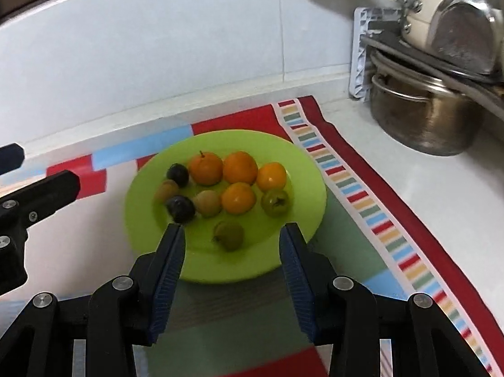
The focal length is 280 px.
- the green fruit located at (229, 234)_width: 3 cm.
- estimated depth of the green fruit located at (229, 234): 25 cm.
